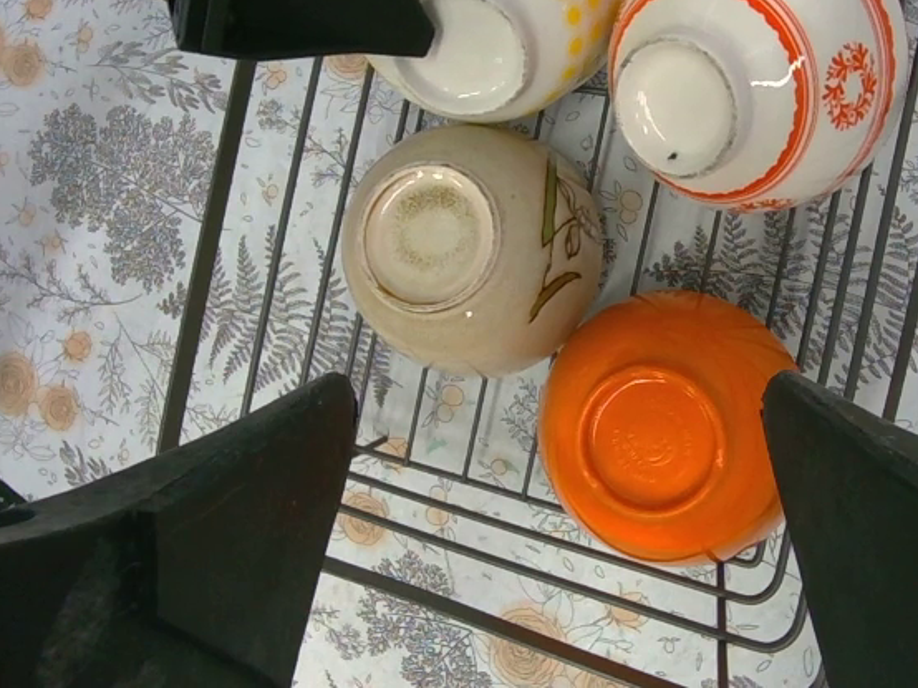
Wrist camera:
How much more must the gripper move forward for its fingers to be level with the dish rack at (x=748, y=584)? Projected onto the approach axis, the distance from the fingertips to the dish rack comes to 2.7 cm.
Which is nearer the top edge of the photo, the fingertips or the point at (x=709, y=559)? The fingertips are nearer the top of the photo than the point at (x=709, y=559).
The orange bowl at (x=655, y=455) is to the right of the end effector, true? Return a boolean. true
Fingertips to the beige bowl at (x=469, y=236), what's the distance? The Euclidean distance from the gripper fingertips to the beige bowl at (x=469, y=236) is 13.6 cm.
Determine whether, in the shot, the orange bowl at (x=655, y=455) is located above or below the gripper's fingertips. In the shot, the orange bowl at (x=655, y=455) is below the gripper's fingertips.
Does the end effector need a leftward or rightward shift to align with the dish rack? The dish rack is positioned to the gripper's right.
